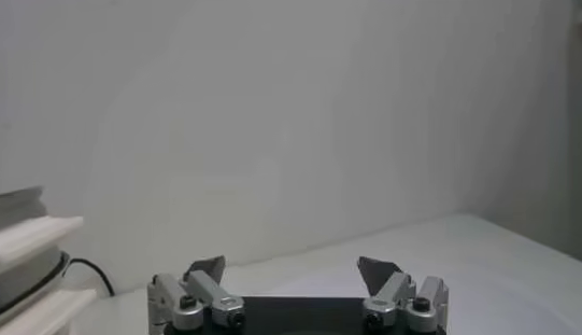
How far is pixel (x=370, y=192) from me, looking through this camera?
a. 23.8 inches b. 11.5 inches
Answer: a
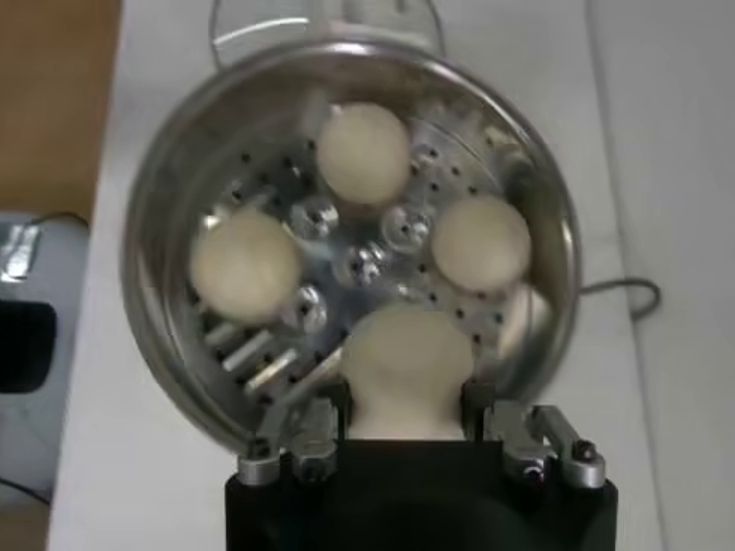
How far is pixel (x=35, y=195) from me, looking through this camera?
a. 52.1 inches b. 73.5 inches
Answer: a
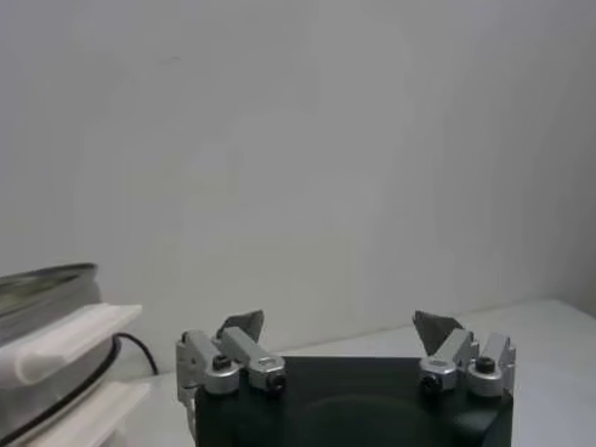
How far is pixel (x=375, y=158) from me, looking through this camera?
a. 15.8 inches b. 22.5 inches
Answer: b
